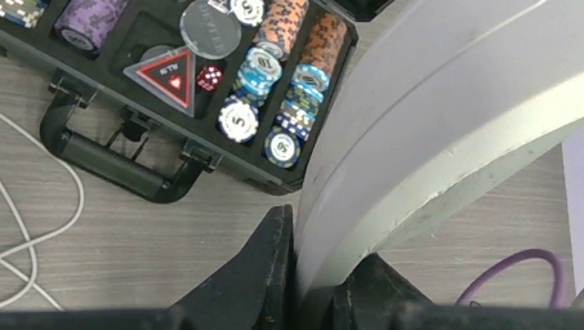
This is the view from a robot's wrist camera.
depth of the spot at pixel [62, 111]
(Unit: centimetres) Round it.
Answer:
That's 47 cm.
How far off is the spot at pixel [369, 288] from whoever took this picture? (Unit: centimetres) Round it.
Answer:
Somewhere near 9 cm.
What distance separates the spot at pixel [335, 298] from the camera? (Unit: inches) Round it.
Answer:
It's about 4 in away.
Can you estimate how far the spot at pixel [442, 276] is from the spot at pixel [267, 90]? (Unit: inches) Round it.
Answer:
Best guess: 13 in.
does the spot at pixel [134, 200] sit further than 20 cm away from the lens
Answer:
yes
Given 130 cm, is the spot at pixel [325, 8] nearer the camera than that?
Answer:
yes
